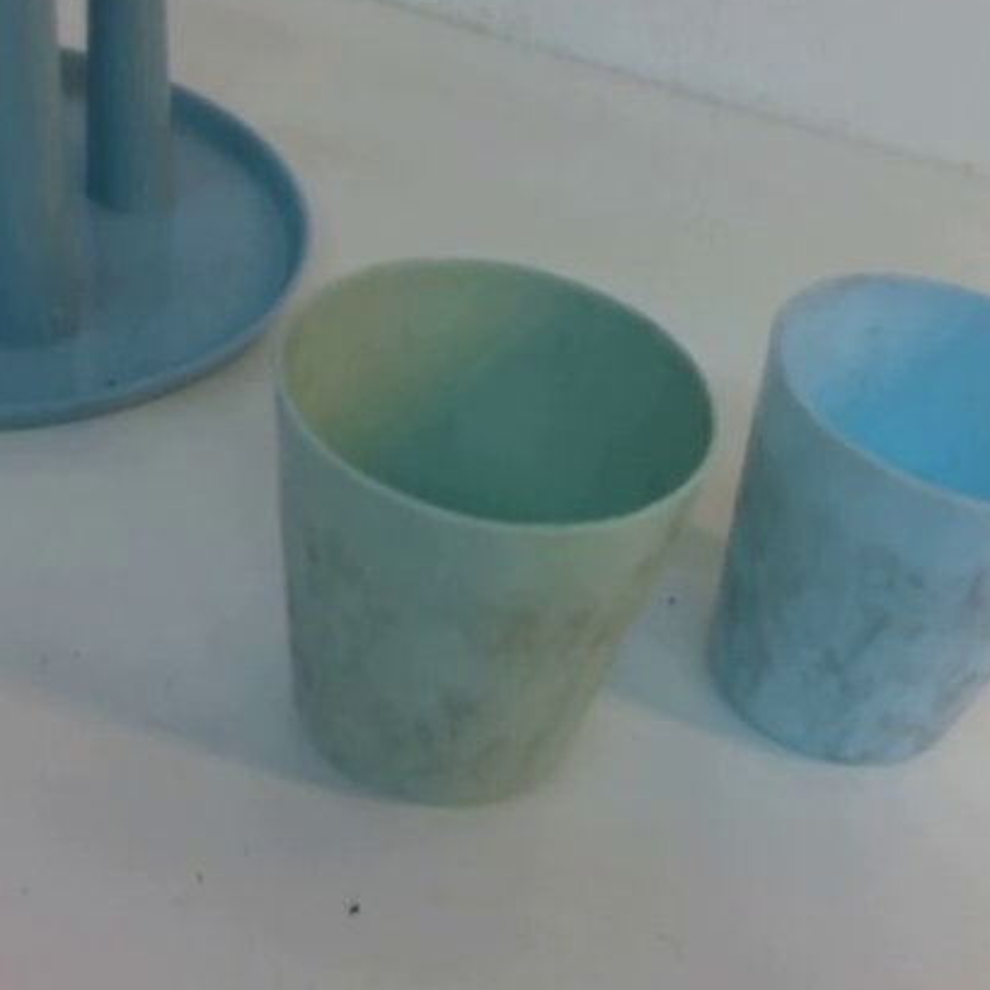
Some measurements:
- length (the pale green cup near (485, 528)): 4.2 inches
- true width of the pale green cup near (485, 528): 2.6 inches
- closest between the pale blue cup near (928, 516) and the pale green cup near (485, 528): the pale green cup
